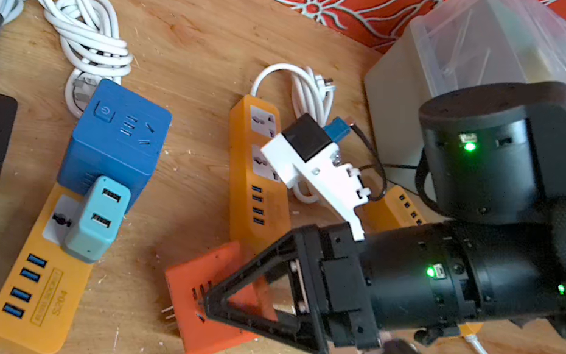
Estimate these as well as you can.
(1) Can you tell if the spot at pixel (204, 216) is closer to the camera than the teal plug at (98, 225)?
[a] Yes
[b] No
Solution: b
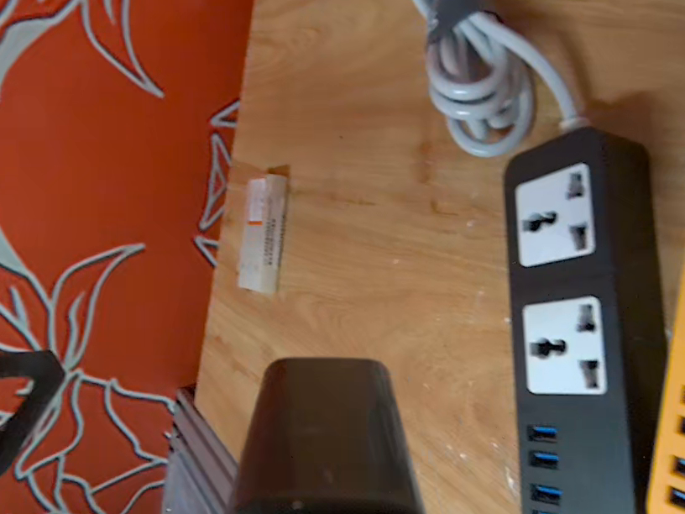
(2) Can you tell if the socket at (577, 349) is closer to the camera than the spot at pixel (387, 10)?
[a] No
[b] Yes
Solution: b
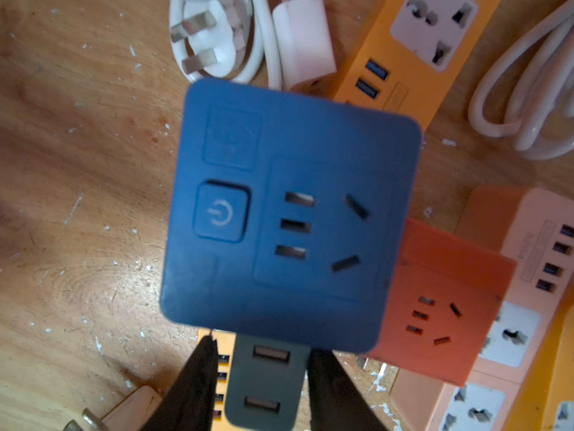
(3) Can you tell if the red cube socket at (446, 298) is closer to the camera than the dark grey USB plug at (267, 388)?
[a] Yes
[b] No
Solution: b
